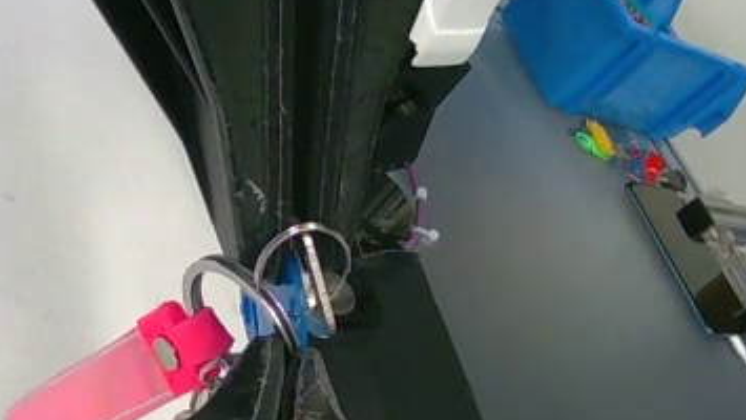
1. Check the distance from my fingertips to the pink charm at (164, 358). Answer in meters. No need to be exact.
0.05 m
